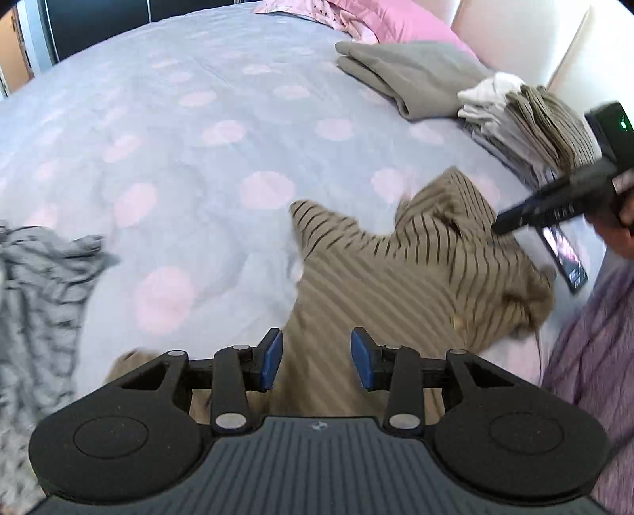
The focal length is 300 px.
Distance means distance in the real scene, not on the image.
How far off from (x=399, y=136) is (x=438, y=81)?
211mm

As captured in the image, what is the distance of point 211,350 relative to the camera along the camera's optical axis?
9.60 inches

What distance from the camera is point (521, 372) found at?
0.271m

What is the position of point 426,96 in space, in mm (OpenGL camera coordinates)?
(200, 323, -474)

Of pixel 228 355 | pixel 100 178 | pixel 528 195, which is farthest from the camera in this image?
pixel 528 195

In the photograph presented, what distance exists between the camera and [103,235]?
281 mm

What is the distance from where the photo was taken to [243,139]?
391 millimetres

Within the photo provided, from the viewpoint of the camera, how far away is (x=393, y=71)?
1.587 feet

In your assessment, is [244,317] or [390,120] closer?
[244,317]

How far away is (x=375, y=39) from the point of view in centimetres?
68.2

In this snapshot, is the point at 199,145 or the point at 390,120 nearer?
the point at 199,145

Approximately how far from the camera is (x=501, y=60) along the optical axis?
0.702 m

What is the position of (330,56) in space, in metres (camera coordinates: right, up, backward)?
(0.022, 0.522, -0.605)

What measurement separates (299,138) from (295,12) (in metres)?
0.844

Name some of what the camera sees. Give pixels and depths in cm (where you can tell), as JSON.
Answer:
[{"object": "dotted bedspread", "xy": [197, 138], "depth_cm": 38.2}, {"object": "padded headboard", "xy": [515, 35]}, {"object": "phone", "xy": [566, 258], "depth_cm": 37.0}]

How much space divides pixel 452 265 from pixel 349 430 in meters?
0.248

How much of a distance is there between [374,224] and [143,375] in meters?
0.306

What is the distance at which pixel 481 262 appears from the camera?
0.266m
